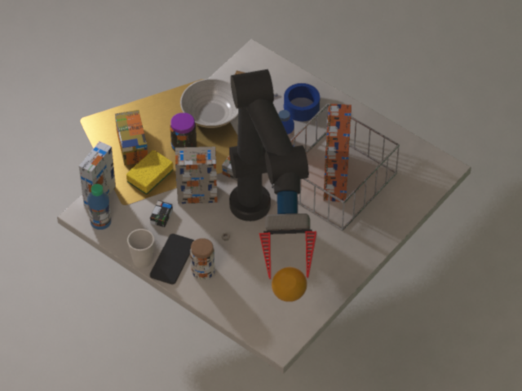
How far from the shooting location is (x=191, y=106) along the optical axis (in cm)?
500.3

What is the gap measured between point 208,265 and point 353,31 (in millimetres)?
1748

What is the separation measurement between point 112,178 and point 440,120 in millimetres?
1469

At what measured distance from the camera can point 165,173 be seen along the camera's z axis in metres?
4.856

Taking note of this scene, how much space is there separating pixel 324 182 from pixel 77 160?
127.8 centimetres

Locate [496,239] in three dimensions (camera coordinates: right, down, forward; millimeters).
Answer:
(723, 137, 5597)

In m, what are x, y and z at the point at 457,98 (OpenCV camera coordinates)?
(0.643, -0.318, 5.953)

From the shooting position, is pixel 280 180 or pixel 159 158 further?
pixel 159 158

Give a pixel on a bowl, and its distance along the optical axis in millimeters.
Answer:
[210,103], 5025 millimeters

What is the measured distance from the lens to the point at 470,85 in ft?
19.637

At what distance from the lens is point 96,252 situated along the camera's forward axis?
219.24 inches

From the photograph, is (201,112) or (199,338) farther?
(199,338)

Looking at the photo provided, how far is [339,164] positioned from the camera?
4692mm

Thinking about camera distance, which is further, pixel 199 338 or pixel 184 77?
pixel 184 77

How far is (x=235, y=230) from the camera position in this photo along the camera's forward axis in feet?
15.621

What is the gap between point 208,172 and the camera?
4712 mm

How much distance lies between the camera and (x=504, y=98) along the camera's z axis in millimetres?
5952

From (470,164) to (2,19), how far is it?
166.2 cm
